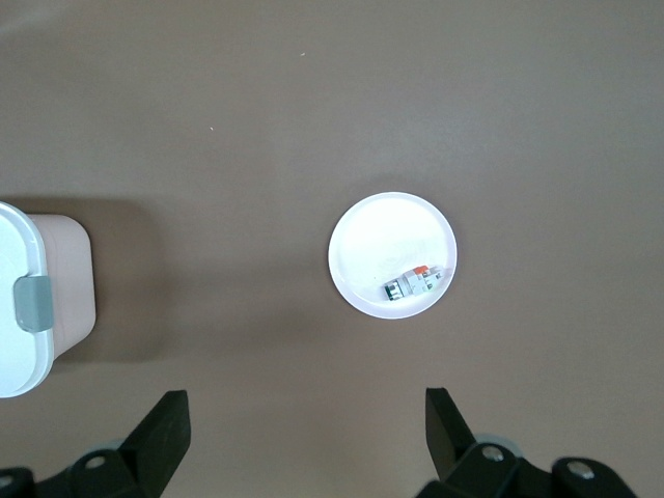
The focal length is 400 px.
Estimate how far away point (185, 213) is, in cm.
59.8
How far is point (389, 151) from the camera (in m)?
0.578
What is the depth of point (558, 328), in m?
0.601
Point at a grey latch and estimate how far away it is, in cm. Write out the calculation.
Position in the image: (33, 298)
Endpoints: (31, 276), (35, 332)
Size in the image = √((35 - 31)² + (332 - 276)²) = 56 px
Physical size ≈ 6.5 cm
Depth = focal length · physical size / size in the image = 400 · 6.5 / 56 = 46.4 cm
